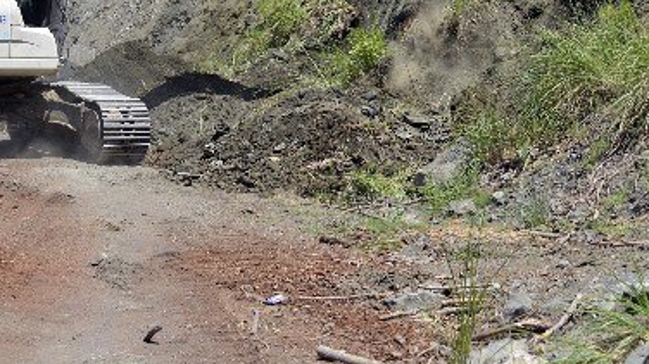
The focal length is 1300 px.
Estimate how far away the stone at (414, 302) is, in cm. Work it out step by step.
Edges: (384, 303), (446, 297)
Physical size ≈ 32.7 cm
Apparent size = √((446 − 384)² + (303 − 297)²) = 62 px
Distance = focal length × physical size / apparent size = 1300 × 32.7 / 62 = 685.6 cm
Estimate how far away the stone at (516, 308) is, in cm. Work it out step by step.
Edges: (501, 307), (532, 307)
Physical size ≈ 14.6 cm
Apparent size = 532 − 501 = 31 px
Distance = focal length × physical size / apparent size = 1300 × 14.6 / 31 = 612.3 cm
